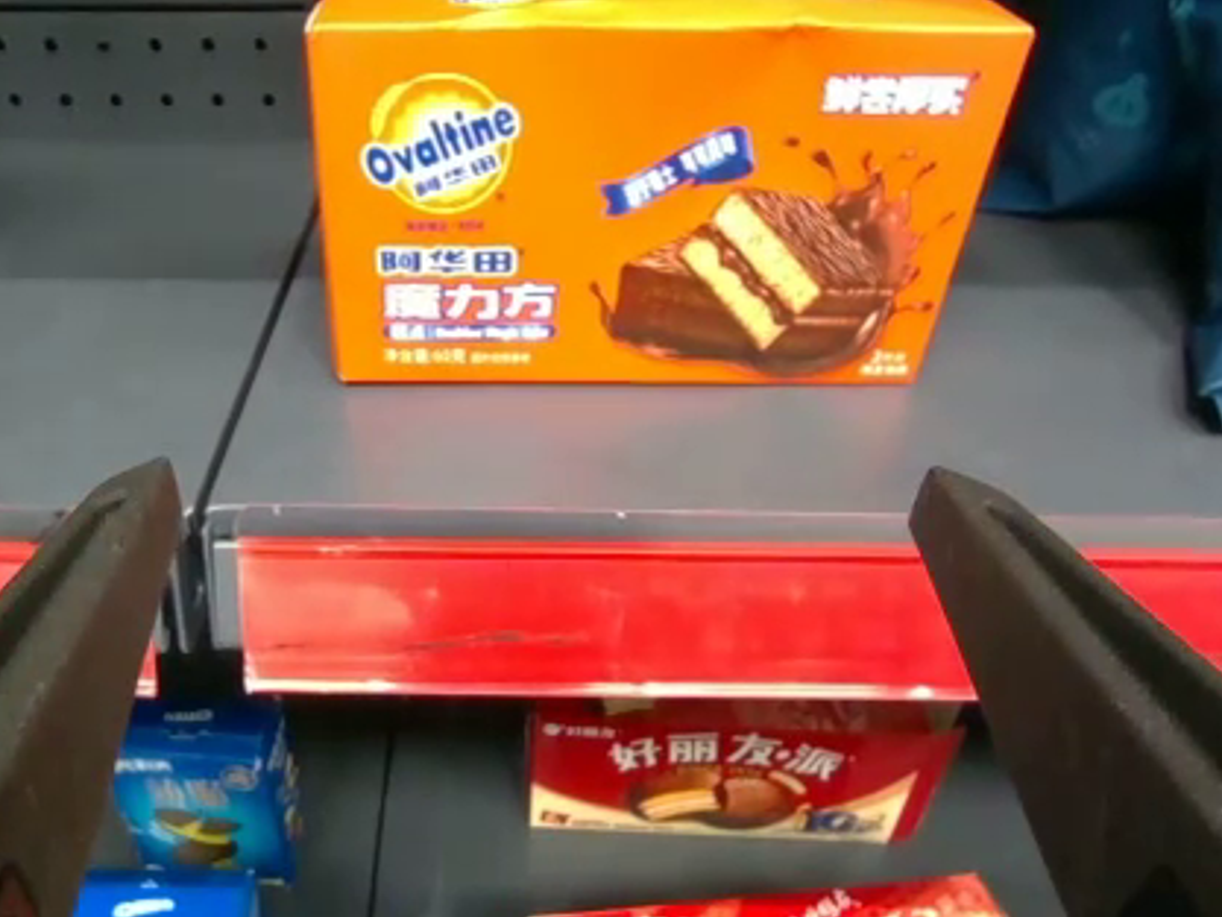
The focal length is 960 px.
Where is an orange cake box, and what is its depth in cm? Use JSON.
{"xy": [654, 183], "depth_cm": 24.3}
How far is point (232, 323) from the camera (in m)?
0.318
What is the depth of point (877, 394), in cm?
27.9
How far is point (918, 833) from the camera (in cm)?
58.3
